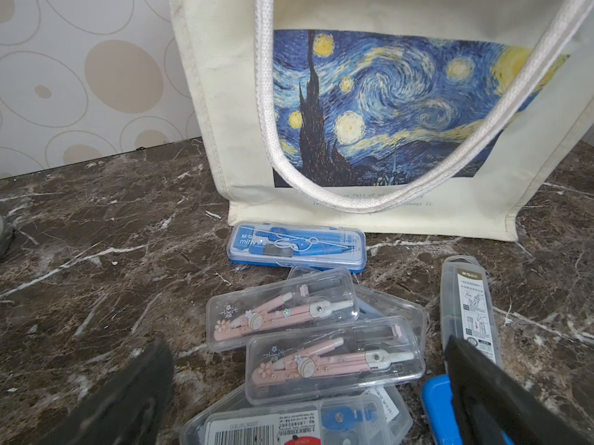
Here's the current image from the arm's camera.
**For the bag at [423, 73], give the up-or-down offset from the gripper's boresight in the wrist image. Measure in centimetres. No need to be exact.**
up 7 cm

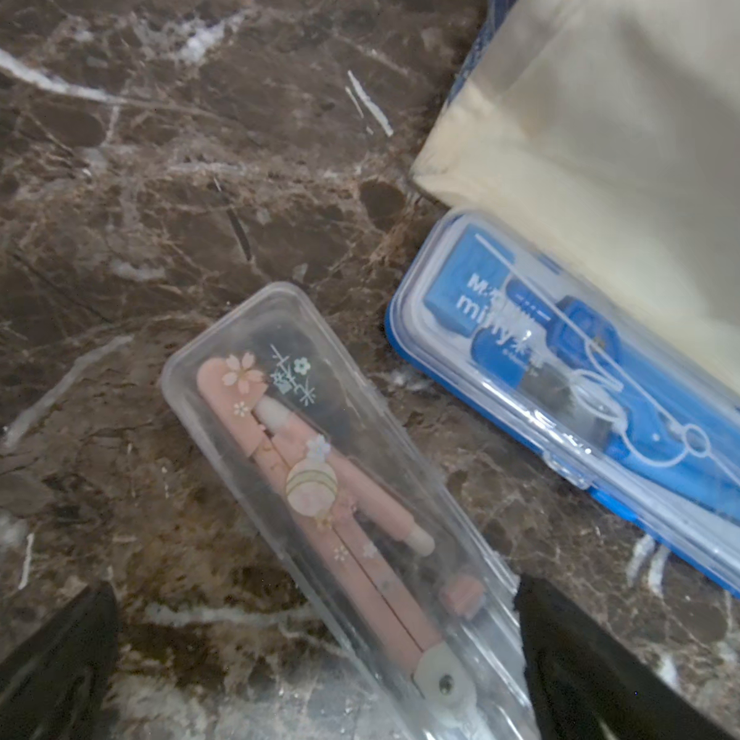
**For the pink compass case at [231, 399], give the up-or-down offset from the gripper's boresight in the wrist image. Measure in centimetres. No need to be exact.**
up 3 cm

